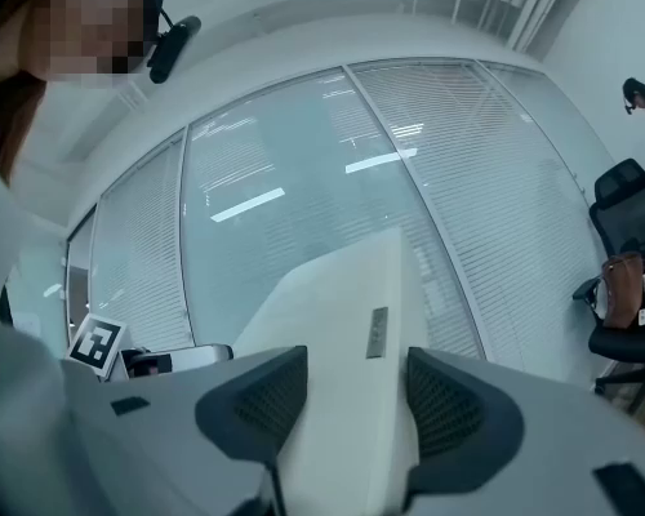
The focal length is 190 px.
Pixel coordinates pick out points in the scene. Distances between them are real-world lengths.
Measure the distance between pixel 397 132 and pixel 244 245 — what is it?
85.0 centimetres

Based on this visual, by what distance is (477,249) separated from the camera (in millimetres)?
593

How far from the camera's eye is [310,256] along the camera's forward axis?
2.379ft

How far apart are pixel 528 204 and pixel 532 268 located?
31.0cm

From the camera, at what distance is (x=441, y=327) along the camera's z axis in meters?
0.58

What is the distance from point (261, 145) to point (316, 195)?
442 millimetres

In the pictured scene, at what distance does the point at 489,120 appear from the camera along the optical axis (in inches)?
27.06

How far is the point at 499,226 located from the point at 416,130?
0.58 metres

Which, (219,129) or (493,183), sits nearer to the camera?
(493,183)

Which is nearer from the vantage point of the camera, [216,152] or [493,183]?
[493,183]

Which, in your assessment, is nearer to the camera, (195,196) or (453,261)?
(453,261)

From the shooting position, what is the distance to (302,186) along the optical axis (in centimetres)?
79.5

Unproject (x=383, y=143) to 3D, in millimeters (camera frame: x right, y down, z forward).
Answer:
(261, -518, 768)

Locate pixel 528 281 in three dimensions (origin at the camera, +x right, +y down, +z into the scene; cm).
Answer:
(81.8, 10.1, 51.7)

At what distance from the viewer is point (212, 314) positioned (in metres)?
0.75

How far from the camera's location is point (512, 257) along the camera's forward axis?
21.72 inches

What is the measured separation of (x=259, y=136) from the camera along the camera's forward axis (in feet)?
3.00
